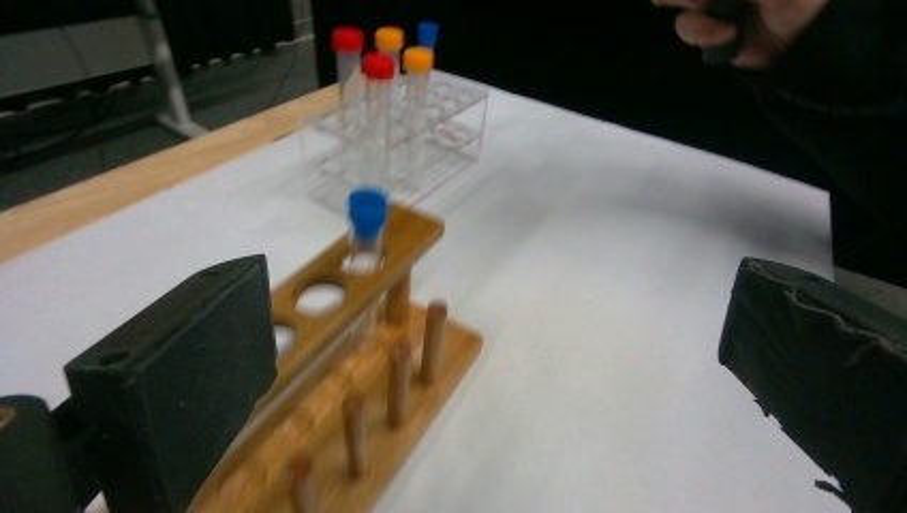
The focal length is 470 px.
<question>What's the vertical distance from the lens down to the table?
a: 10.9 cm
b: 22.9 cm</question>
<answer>b</answer>
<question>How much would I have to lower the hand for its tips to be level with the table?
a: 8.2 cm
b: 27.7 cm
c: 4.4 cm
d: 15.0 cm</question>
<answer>d</answer>
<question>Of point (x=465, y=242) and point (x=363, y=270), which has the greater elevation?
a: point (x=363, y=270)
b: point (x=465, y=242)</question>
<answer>a</answer>
